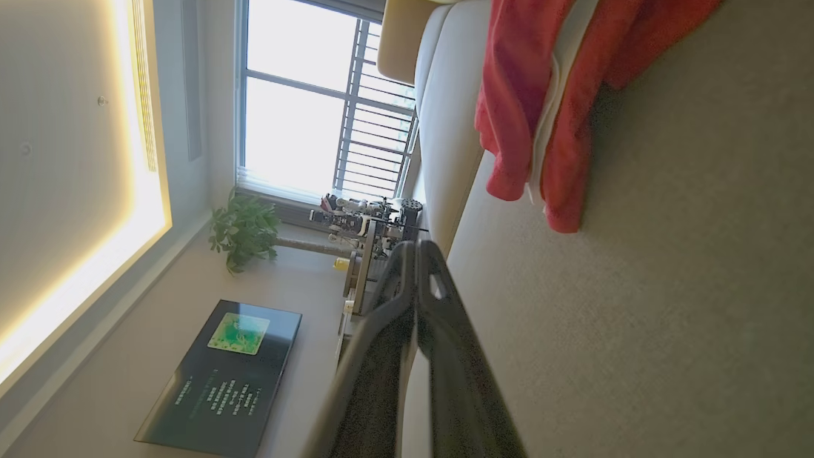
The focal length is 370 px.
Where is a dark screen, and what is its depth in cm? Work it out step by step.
Pixel: (222, 377)
Endpoints: (180, 364), (274, 396)
Span in pixels = √((274 − 180)² + (396 − 364)²) = 99 px
True span ≈ 75.9 cm
Distance = focal length × true span / span in pixels = 370 × 75.9 / 99 = 283.7 cm
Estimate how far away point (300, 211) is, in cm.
447.8
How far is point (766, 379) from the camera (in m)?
0.118
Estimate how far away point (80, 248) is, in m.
2.492
